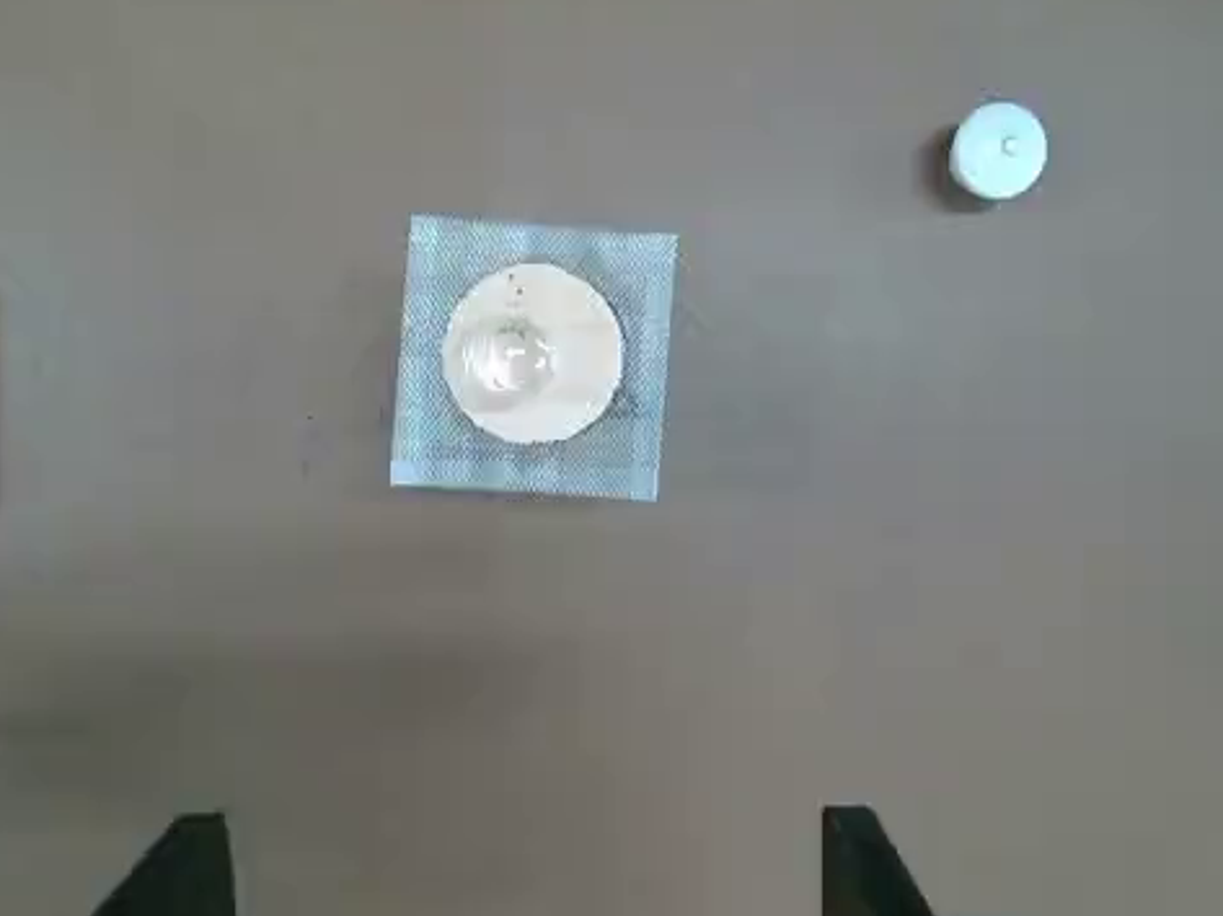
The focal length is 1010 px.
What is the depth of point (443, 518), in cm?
60.1
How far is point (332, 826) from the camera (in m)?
0.61
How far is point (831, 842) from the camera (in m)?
0.13
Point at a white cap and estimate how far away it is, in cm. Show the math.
Position in the image: (996, 156)
Opposite edges: (977, 196), (1021, 108)
Apparent size = √((1021 − 977)² + (196 − 108)²) = 98 px
Real size ≈ 5.2 cm
Depth = focal length × real size ÷ apparent size = 1010 × 5.2 ÷ 98 = 53.6 cm
